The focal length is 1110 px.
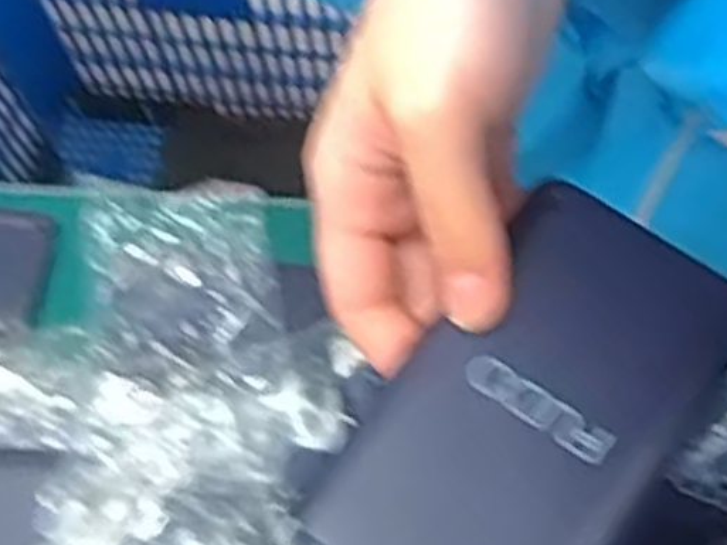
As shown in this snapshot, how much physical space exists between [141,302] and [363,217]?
280 millimetres

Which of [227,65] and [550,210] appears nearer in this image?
[550,210]

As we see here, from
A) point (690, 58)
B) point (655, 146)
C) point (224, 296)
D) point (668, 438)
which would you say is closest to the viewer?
point (668, 438)

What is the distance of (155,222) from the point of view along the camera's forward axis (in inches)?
22.17

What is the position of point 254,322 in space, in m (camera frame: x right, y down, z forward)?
(-0.052, 0.024, 0.538)

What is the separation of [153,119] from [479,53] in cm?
116.7

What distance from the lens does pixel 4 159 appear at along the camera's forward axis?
4.208 ft

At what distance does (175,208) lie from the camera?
0.57 meters

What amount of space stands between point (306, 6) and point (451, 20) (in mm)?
916

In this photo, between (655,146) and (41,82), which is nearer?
(655,146)

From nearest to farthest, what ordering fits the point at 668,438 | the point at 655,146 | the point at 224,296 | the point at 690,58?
the point at 668,438 < the point at 690,58 < the point at 655,146 < the point at 224,296

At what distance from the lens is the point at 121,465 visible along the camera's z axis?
19.34 inches

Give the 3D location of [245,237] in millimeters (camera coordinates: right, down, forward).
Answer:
(-58, -17, 563)

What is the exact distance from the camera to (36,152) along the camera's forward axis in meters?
1.33

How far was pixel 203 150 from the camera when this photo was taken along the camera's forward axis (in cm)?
134.9

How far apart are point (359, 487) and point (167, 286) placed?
29.9 cm

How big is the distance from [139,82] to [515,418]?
1.13m

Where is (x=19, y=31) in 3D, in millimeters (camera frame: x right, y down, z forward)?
(-368, -257, 1243)

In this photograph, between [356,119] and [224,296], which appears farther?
[224,296]

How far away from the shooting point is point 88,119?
53.53 inches

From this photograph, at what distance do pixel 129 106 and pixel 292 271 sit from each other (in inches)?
34.97

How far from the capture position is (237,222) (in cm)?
56.7

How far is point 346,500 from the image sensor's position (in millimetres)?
267
